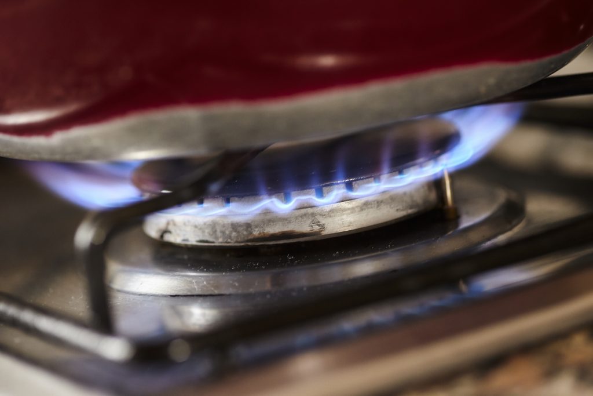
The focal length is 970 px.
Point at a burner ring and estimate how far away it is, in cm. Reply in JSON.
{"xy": [310, 257], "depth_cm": 23.0}
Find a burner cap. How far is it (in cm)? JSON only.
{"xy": [307, 189], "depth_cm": 23.0}
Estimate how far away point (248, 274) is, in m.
0.224
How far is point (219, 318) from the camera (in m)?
0.207
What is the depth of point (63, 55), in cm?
18.8
